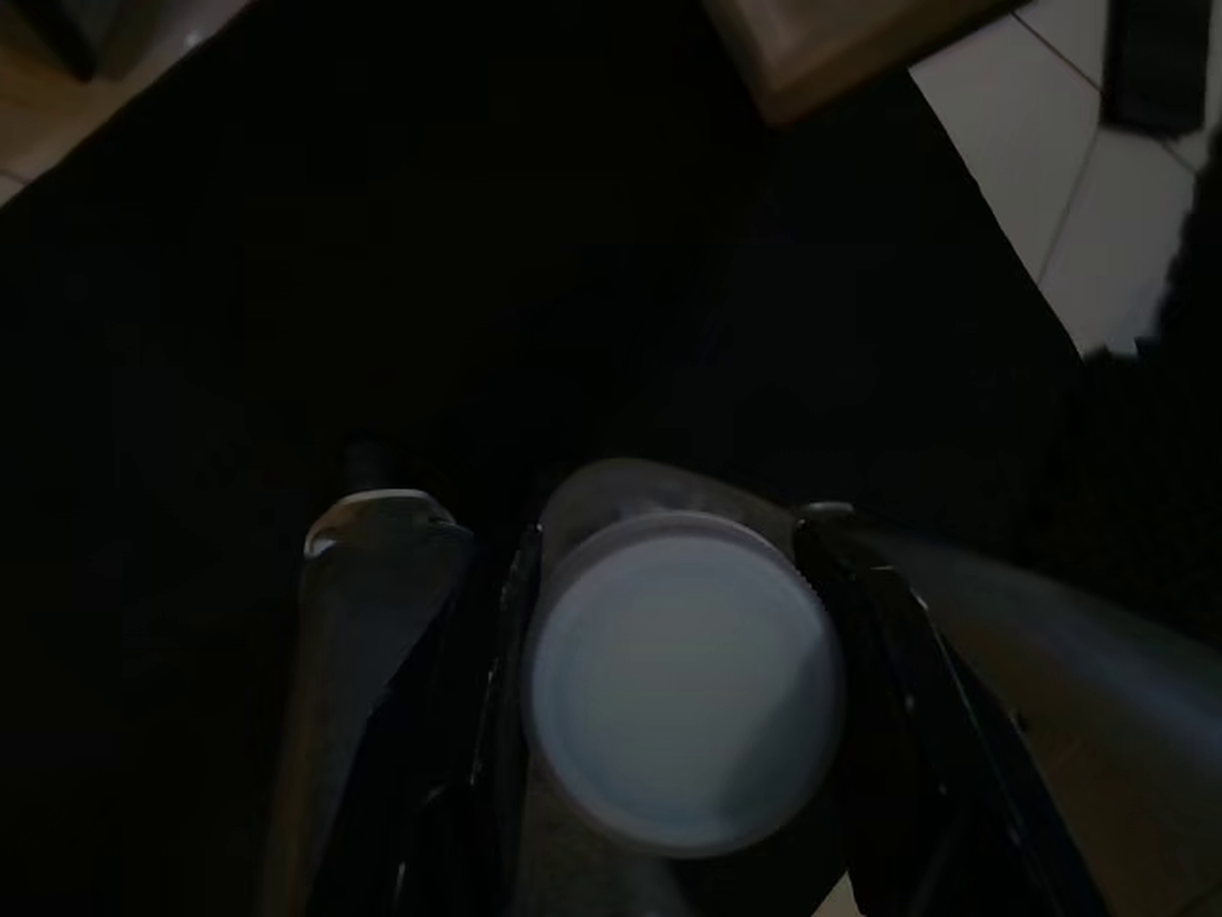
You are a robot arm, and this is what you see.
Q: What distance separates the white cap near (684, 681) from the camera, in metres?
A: 0.082 metres.
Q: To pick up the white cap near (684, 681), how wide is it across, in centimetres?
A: 3.4 centimetres.
